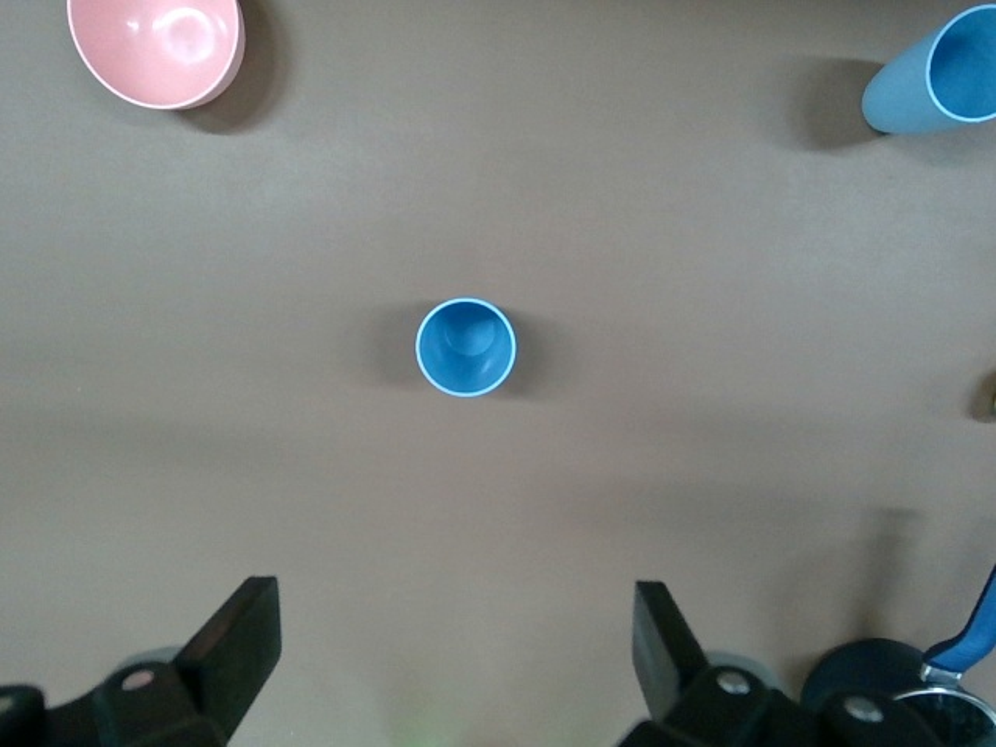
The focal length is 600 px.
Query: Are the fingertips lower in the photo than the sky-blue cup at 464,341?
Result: yes
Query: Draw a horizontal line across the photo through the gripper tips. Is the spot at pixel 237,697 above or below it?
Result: below
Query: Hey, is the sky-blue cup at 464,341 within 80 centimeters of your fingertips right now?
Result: yes
